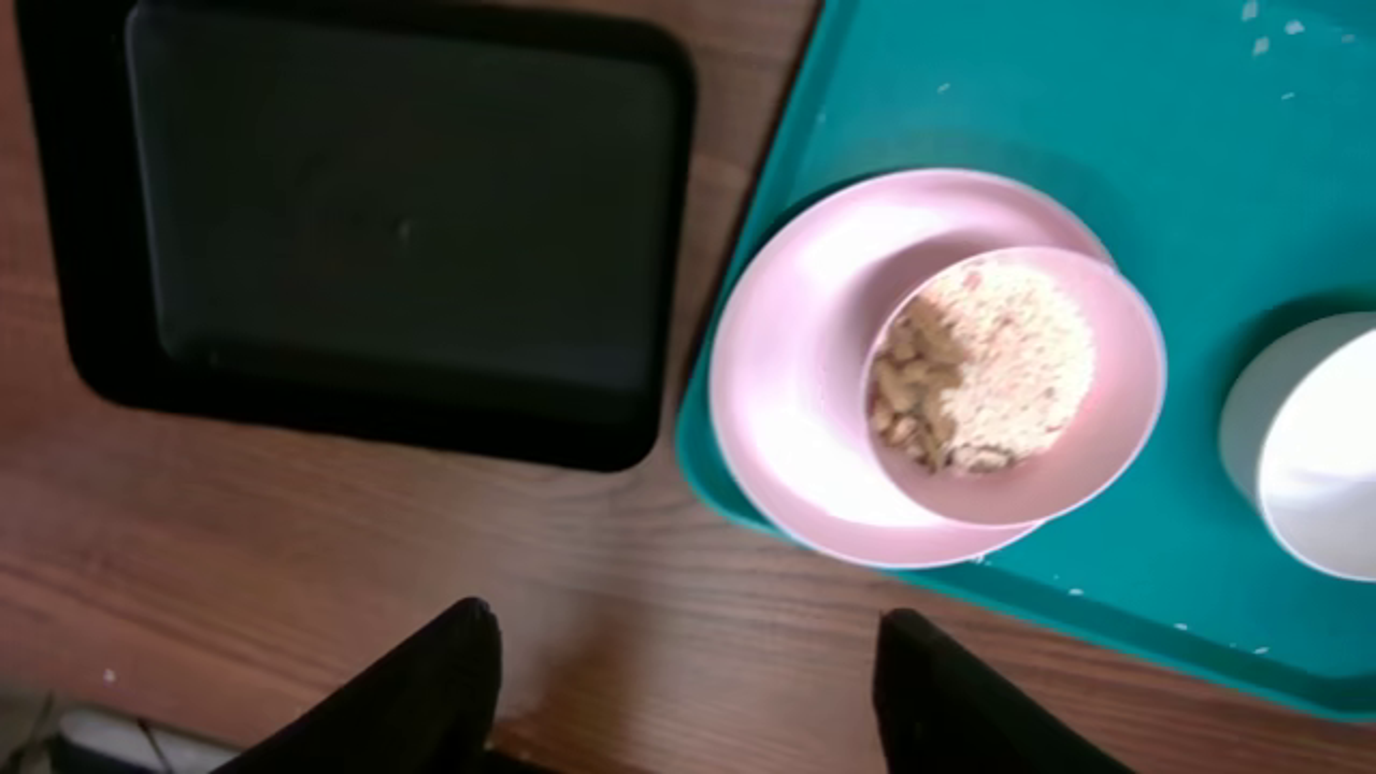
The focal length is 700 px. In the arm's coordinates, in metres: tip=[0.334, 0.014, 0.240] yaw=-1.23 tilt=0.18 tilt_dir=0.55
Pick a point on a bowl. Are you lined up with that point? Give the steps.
Bowl: at (1325, 351)
Spot straight below the gripper: (708, 324)
Offset right in the picture ≈ 0.258 m
Offset up in the picture ≈ -0.003 m
Picture right, in the arm's axes = (cos(yaw), sin(yaw)) = (cos(-1.23), sin(-1.23)) = (0.334, -0.942)
Picture up, in the arm's axes = (-sin(yaw), cos(yaw)) = (0.942, 0.334)
Move = offset right · picture right + offset up · picture up = 0.258 · (0.334, -0.942) + (-0.003) · (0.942, 0.334) = (0.083, -0.244) m
Goal = tip + move = (0.334, 0.014) + (0.083, -0.244) = (0.417, -0.230) m
Length of the move = √(0.083² + (-0.244)²) = 0.258 m
Lined up (within 0.02 m)? 0.258 ≥ 0.02, so no
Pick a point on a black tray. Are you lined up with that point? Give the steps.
Black tray: at (366, 183)
Spot straight below the gripper: (708, 324)
Offset right in the picture ≈ -0.157 m
Offset up in the picture ≈ 0.061 m
Picture right, in the arm's axes = (cos(yaw), sin(yaw)) = (cos(-1.23), sin(-1.23)) = (0.334, -0.942)
Picture up, in the arm's axes = (-sin(yaw), cos(yaw)) = (0.942, 0.334)
Move = offset right · picture right + offset up · picture up = -0.157 · (0.334, -0.942) + 0.061 · (0.942, 0.334) = (0.005, 0.168) m
Goal = tip + move = (0.334, 0.014) + (0.005, 0.168) = (0.339, 0.182) m
Length of the move = √(0.005² + 0.168²) = 0.168 m
Lined up (within 0.02 m)? 0.168 ≥ 0.02, so no
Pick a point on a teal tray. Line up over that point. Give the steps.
Teal tray: at (1192, 136)
Spot straight below the gripper: (708, 324)
Offset right in the picture ≈ 0.204 m
Offset up in the picture ≈ 0.082 m
Picture right, in the arm's axes = (cos(yaw), sin(yaw)) = (cos(-1.23), sin(-1.23)) = (0.334, -0.942)
Picture up, in the arm's axes = (-sin(yaw), cos(yaw)) = (0.942, 0.334)
Move = offset right · picture right + offset up · picture up = 0.204 · (0.334, -0.942) + 0.082 · (0.942, 0.334) = (0.145, -0.165) m
Goal = tip + move = (0.334, 0.014) + (0.145, -0.165) = (0.479, -0.151) m
Length of the move = √(0.145² + (-0.165)²) = 0.220 m
Lined up before moving (within 0.02 m)? 0.220 ≥ 0.02, so no
